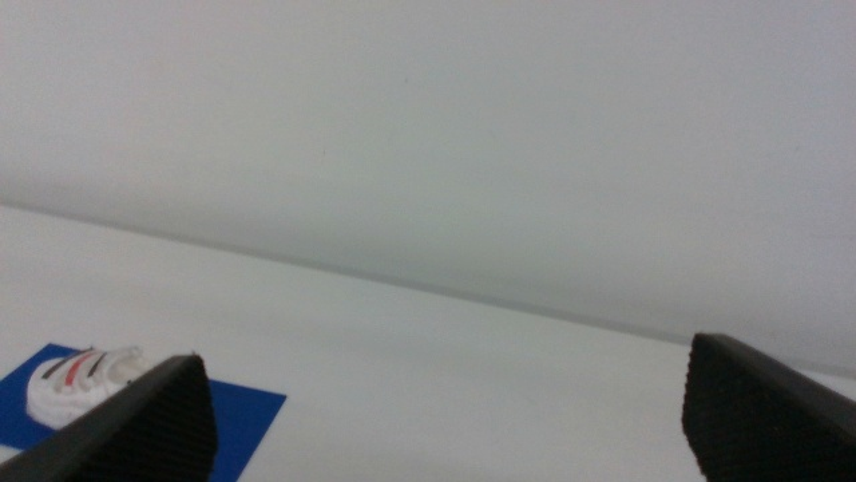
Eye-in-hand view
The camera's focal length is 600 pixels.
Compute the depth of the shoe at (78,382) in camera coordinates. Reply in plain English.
I'd say 39.7 centimetres.
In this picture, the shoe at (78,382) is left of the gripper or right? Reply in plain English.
Left.
